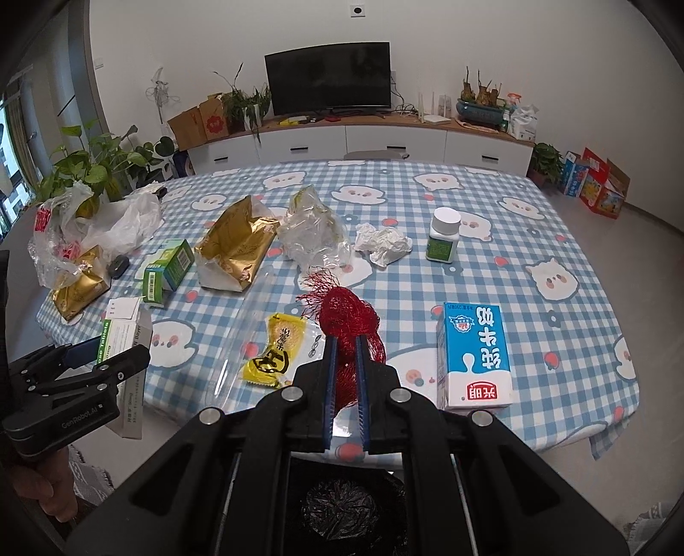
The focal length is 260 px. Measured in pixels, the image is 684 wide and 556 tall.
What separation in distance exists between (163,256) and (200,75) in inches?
72.35

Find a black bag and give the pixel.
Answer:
[338,509]

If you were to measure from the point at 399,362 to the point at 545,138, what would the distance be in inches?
78.14

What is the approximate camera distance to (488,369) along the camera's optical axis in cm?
20.5

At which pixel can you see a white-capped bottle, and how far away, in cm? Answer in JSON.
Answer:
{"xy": [443, 235], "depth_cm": 32.1}

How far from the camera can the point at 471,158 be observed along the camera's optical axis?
1323 mm

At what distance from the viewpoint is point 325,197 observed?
49.0cm

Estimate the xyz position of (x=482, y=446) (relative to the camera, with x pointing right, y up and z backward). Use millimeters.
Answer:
(33, -42, -49)

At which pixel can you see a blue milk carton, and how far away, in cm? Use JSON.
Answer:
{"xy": [477, 355], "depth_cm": 21.6}

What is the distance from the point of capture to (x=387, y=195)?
1.580ft

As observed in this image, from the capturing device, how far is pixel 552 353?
24.2 centimetres

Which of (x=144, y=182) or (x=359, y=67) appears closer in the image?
(x=359, y=67)

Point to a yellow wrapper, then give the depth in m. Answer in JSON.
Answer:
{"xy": [278, 351], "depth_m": 0.262}

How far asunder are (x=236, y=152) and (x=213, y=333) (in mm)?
1581

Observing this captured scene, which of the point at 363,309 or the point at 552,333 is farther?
the point at 552,333

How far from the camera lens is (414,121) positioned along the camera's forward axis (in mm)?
1262

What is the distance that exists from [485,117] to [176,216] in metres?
1.586

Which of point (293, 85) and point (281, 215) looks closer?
point (281, 215)

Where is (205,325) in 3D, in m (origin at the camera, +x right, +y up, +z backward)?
(-0.187, -0.061, -0.304)

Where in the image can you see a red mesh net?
(349, 321)

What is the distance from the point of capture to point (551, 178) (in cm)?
127.6

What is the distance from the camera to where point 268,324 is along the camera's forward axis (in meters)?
0.279
